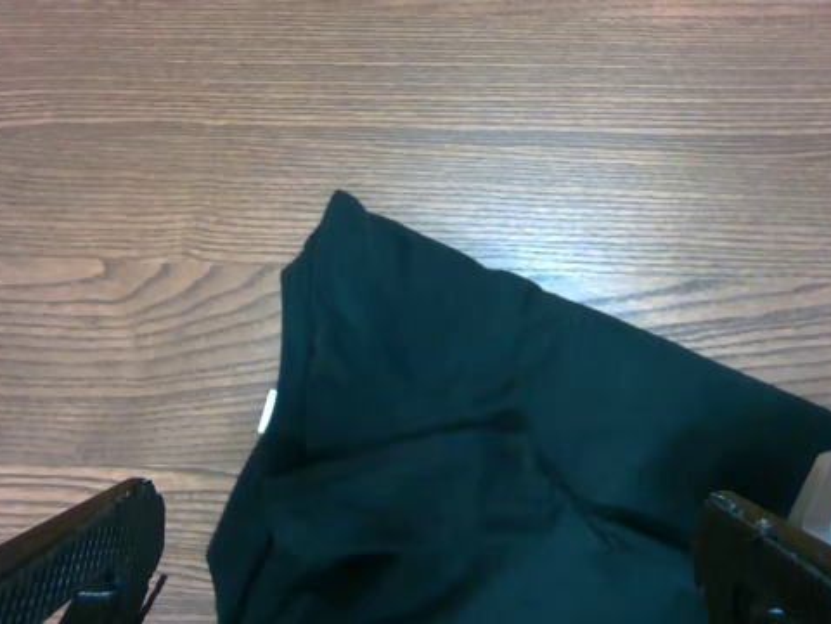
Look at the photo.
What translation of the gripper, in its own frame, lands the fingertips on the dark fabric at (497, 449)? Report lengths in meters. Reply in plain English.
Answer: The hand-frame displacement from the fingertips to the dark fabric at (497, 449) is 0.038 m right, 0.141 m down and 0.187 m forward.
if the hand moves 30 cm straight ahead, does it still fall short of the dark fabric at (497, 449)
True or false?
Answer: false
